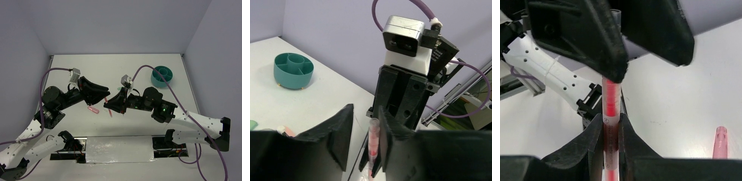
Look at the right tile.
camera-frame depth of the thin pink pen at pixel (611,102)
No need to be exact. 12 cm
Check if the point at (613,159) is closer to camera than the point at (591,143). no
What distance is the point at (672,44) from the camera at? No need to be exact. 10 cm
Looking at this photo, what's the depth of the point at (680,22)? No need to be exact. 9 cm
